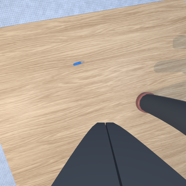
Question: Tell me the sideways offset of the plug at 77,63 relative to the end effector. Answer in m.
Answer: Left by 0.074 m

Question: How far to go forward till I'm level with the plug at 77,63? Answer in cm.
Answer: 31.2 cm

